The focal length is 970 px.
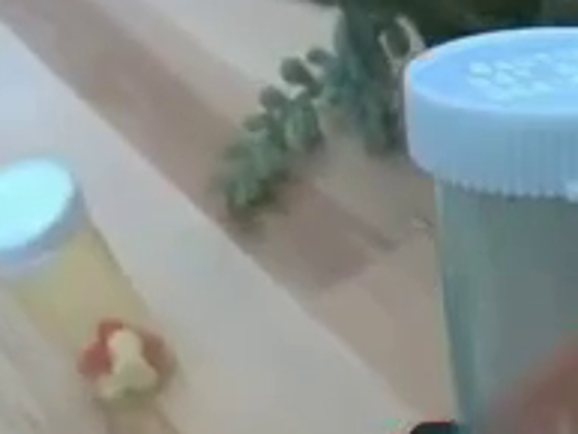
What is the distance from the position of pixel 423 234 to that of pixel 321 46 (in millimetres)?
99

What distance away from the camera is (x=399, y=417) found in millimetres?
223

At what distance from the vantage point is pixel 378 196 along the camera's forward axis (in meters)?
0.276

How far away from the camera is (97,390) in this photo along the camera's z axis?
10.02 inches

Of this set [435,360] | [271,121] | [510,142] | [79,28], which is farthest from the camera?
[79,28]

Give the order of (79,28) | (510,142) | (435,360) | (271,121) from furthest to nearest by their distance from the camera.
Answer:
(79,28) → (271,121) → (435,360) → (510,142)

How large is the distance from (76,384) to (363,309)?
76mm

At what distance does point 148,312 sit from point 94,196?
7.5 centimetres

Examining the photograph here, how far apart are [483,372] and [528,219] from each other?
1.7cm

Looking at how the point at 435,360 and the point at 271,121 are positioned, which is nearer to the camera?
the point at 435,360

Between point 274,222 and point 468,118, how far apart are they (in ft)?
0.680

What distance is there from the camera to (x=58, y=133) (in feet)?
1.113

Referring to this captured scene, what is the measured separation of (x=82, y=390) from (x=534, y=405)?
191 mm

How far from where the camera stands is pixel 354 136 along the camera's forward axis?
11.67 inches

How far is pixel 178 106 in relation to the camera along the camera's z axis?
0.331 m

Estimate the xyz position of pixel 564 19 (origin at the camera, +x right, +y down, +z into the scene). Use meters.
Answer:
(0.057, -0.041, 0.196)

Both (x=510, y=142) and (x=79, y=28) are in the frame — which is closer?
(x=510, y=142)

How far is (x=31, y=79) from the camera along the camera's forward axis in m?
0.365

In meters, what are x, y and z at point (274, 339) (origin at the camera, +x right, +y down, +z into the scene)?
(-0.003, 0.031, 0.251)

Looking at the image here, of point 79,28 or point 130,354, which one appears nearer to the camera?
point 130,354

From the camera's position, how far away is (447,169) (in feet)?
0.252

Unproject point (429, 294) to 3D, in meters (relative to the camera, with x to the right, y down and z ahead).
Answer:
(0.036, 0.020, 0.246)

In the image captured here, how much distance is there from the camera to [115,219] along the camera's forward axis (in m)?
0.300
